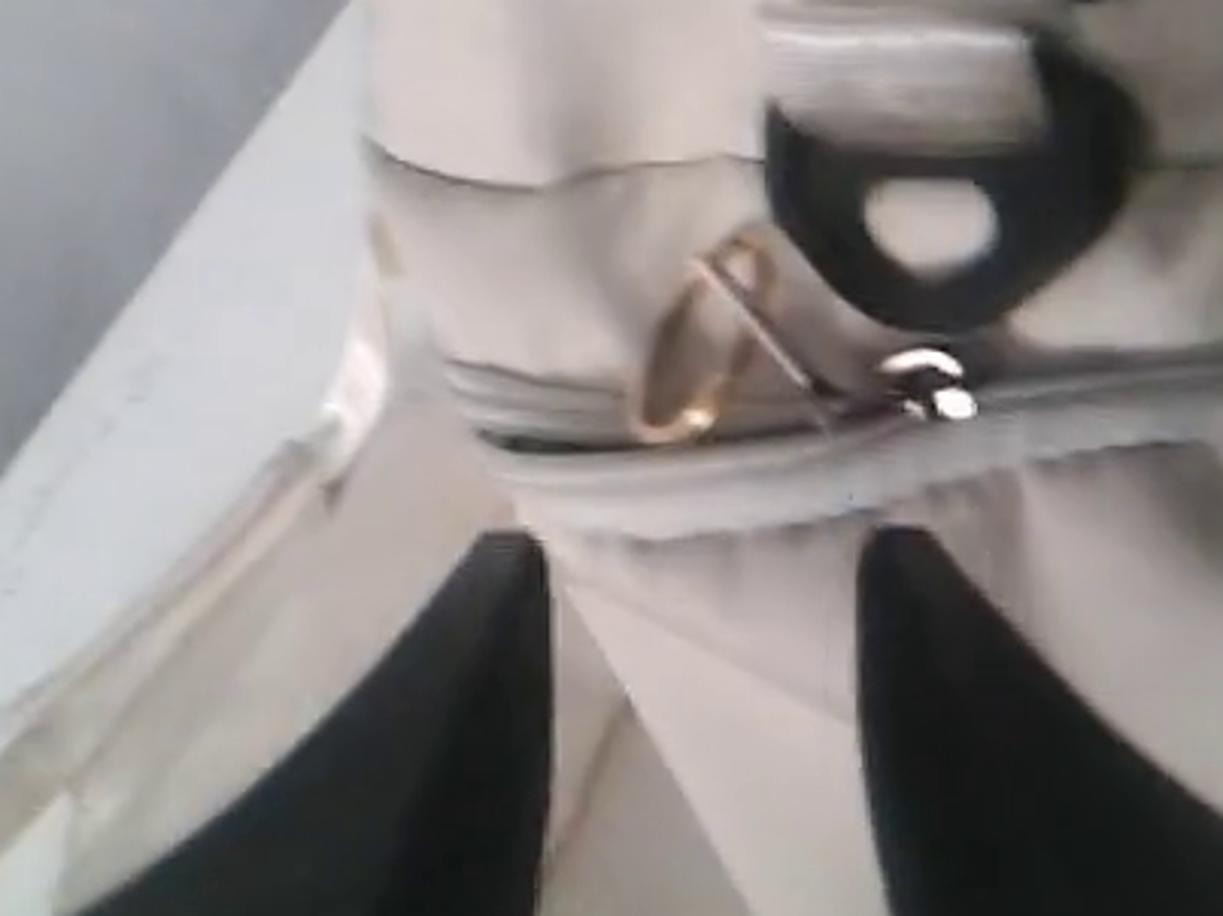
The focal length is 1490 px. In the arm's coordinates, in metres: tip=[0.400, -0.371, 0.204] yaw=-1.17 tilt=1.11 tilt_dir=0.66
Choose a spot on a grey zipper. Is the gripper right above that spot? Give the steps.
Grey zipper: pixel (1057, 410)
Going straight down, the gripper lands at: (858, 776)
Gap right in the image ≈ 0.025 m
Gap up in the image ≈ 0.034 m
Image right, in the arm's axes = (cos(yaw), sin(yaw)) = (cos(-1.17), sin(-1.17)) = (0.390, -0.921)
Image up, in the arm's axes = (-sin(yaw), cos(yaw)) = (0.921, 0.390)
Move = gap right * image right + gap up * image up = 0.025 * (0.390, -0.921) + 0.034 * (0.921, 0.390) = (0.041, -0.010) m
Goal = tip + move = (0.400, -0.371) + (0.041, -0.010) = (0.441, -0.381) m
Distance to move = sqrt(0.041^2 + (-0.010)^2) = 0.042 m
Lined up (within 0.02 m)? 0.042 >= 0.02, so no
